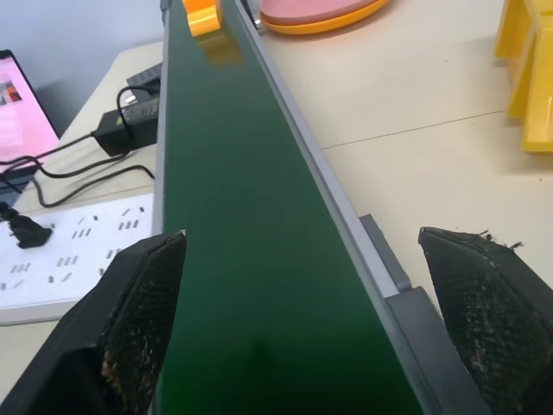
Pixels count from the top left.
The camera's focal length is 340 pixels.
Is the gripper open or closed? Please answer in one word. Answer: Open
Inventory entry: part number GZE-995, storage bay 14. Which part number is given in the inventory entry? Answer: GZE-995
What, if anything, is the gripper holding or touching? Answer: Nothing that can be clearly seen
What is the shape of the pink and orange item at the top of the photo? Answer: Rounded, like a disc
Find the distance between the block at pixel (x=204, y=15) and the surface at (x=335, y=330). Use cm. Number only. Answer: 37.5
